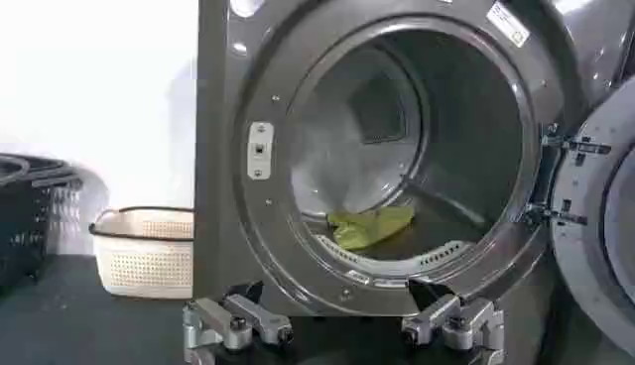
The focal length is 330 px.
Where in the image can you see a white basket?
[147, 251]

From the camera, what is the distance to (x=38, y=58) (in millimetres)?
65

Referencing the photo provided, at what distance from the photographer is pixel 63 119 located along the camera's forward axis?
68 mm

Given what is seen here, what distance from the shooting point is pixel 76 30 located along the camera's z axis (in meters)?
0.065

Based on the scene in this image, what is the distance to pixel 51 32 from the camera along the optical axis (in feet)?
0.211

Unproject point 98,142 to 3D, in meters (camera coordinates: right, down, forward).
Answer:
(-0.046, -0.009, 0.069)

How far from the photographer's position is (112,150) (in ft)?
0.227

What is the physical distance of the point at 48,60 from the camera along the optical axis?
65 mm

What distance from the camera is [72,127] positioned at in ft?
0.223

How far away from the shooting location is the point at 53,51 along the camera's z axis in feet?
0.214
